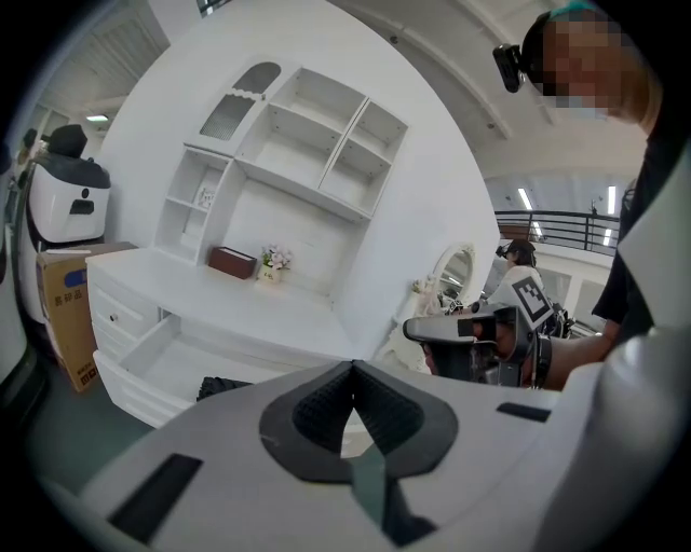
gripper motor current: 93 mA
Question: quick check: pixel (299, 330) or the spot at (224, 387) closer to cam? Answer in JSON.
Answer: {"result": "spot at (224, 387)"}

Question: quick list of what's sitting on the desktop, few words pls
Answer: brown box, small pot of flowers

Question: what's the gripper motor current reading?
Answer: The gripper motor current is 93 mA.

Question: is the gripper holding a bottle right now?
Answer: No, there's no bottle in the gripper.

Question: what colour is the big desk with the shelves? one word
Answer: White

